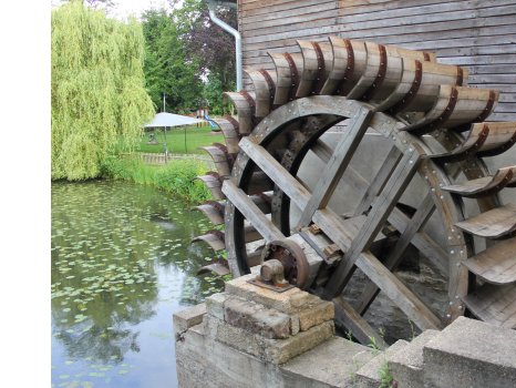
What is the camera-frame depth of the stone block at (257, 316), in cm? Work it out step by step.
Edges: (222, 307), (291, 330)
Actual size across the line of sight ≈ 39.8 cm
Size in pixels = √((291 - 222)² + (330 - 307)²) = 73 px
Focal length ≈ 600 px
Distance = focal length · actual size / size in pixels = 600 · 39.8 / 73 = 327.1 cm
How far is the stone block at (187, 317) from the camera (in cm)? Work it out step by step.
Edges: (172, 325), (206, 310)
Actual size across the line of sight ≈ 23.1 cm
Size in pixels = √((206 - 172)² + (325 - 310)²) = 37 px
Distance = focal length · actual size / size in pixels = 600 · 23.1 / 37 = 374.6 cm
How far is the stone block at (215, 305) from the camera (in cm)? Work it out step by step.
Edges: (219, 292), (219, 318)
Actual size across the line of sight ≈ 15.6 cm
Size in pixels = 318 - 292 = 26 px
Distance = focal length · actual size / size in pixels = 600 · 15.6 / 26 = 360.0 cm
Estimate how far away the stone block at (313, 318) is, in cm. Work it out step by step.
Edges: (293, 316), (331, 301)
Actual size across the line of sight ≈ 23.3 cm
Size in pixels = √((331 - 293)² + (316 - 301)²) = 41 px
Distance = focal length · actual size / size in pixels = 600 · 23.3 / 41 = 341.0 cm
